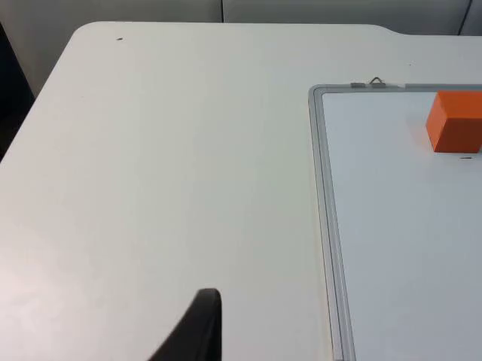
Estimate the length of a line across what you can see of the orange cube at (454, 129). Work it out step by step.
Real size ≈ 6.8 cm
Endpoints: (454, 91), (454, 152)
Size in pixels = 152 − 91 = 61 px
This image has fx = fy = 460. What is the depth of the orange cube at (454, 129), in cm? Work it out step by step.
Distance = focal length × real size ÷ size in pixels = 460 × 6.8 ÷ 61 = 51.3 cm
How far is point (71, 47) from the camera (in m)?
0.72
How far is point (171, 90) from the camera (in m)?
0.64
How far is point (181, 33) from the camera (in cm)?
73.9
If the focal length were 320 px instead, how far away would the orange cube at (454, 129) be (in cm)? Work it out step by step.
Distance = focal length × real size ÷ size in pixels = 320 × 6.8 ÷ 61 = 35.7 cm
